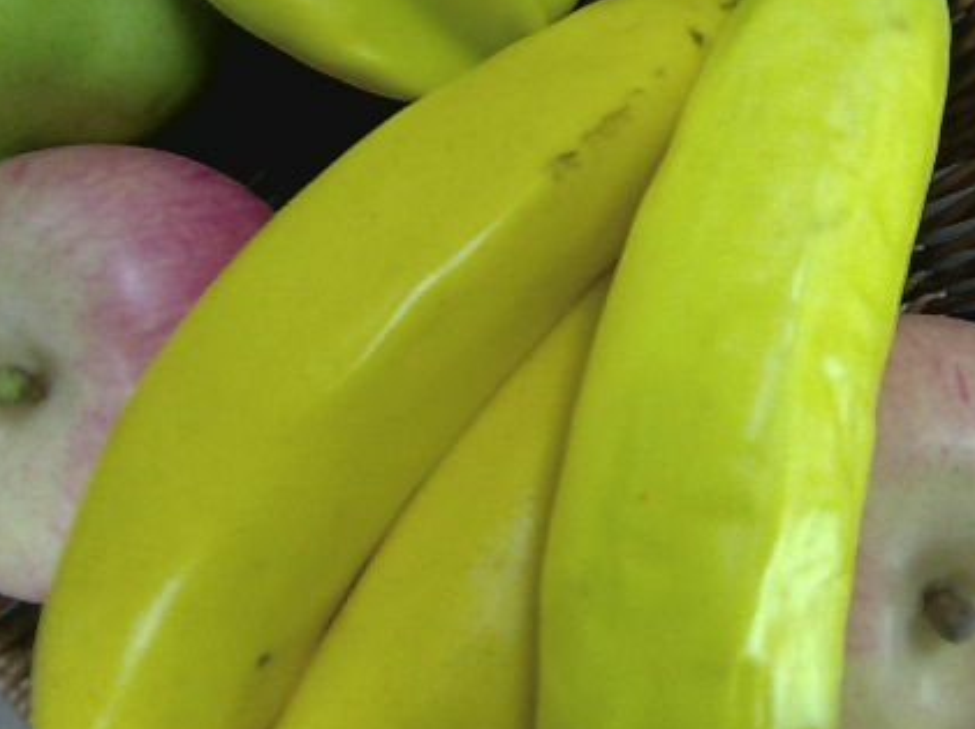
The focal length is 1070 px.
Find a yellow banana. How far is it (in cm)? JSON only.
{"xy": [334, 359], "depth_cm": 14.7}
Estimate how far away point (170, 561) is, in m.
0.141
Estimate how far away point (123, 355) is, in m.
0.174
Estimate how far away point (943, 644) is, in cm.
16.2
